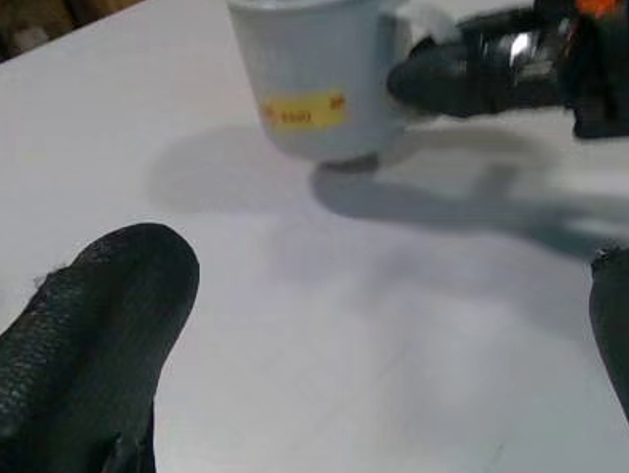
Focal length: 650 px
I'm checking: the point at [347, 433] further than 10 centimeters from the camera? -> yes
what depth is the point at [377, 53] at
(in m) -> 0.256 meters
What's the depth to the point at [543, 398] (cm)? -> 21.3 centimeters
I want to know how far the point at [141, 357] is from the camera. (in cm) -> 8.1 centimeters
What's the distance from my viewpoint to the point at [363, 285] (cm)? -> 26.8 centimeters
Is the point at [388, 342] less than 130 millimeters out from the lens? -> no
